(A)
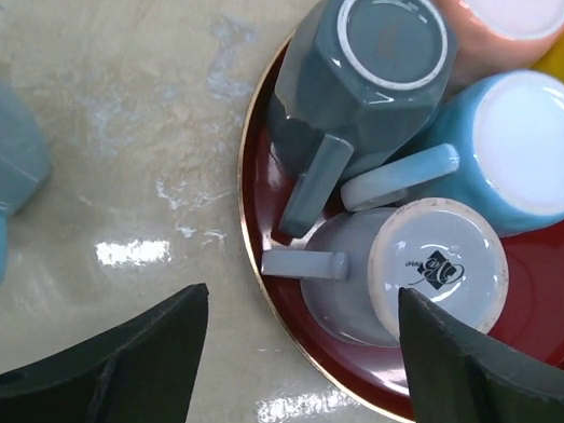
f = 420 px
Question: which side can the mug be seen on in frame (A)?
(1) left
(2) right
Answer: (2) right

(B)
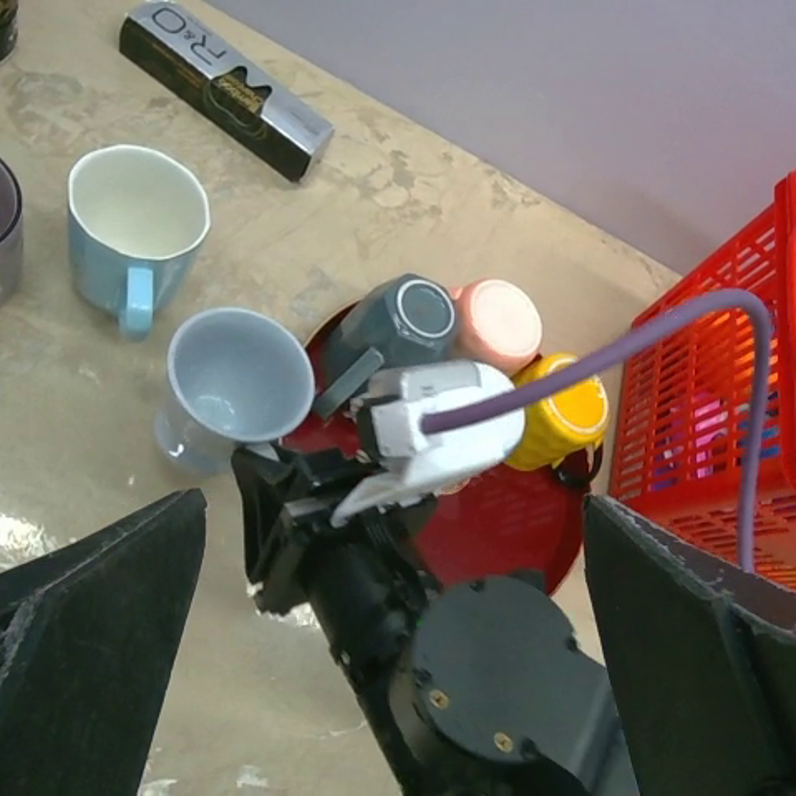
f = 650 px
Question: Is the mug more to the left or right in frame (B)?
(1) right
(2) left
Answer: (2) left

